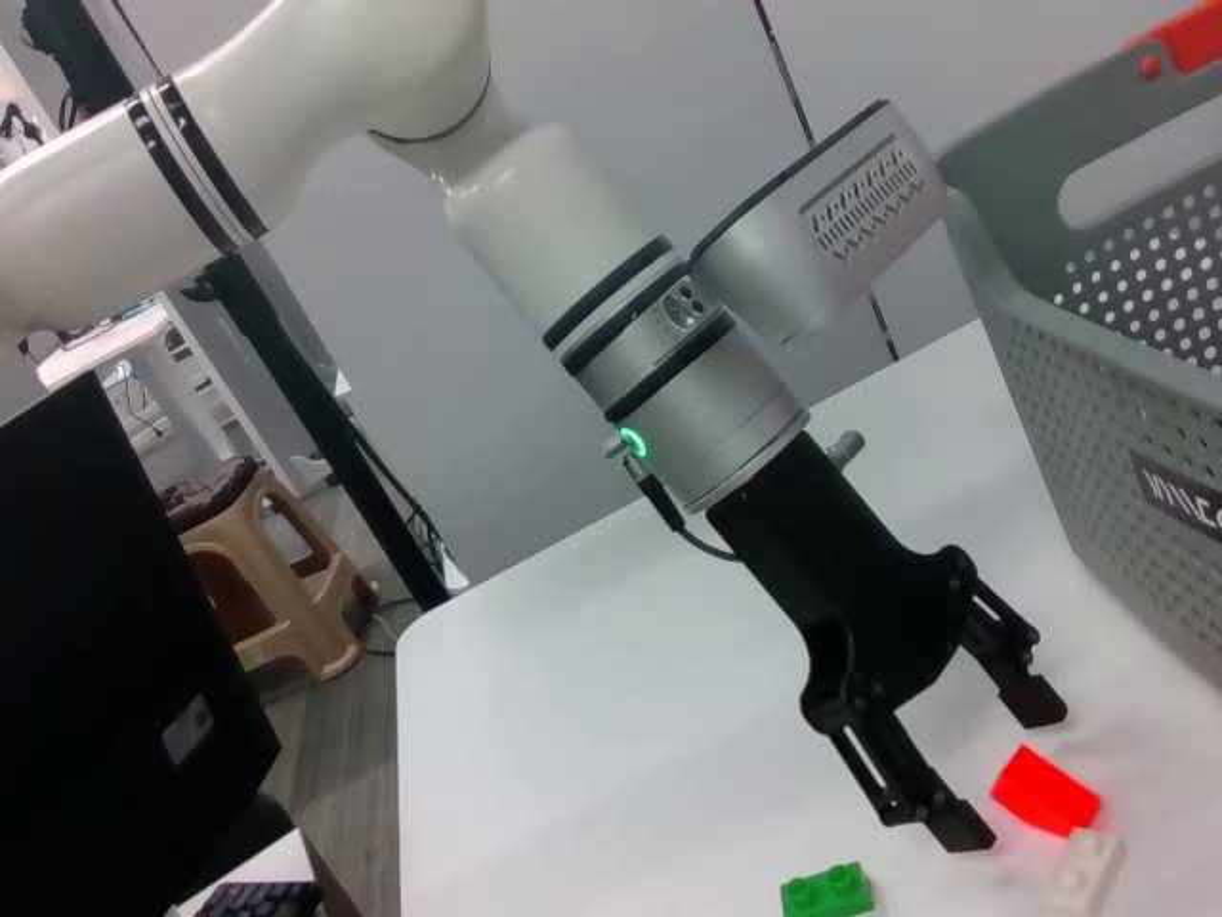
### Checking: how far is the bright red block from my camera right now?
roughly 414 millimetres

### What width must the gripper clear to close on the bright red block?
roughly 23 millimetres

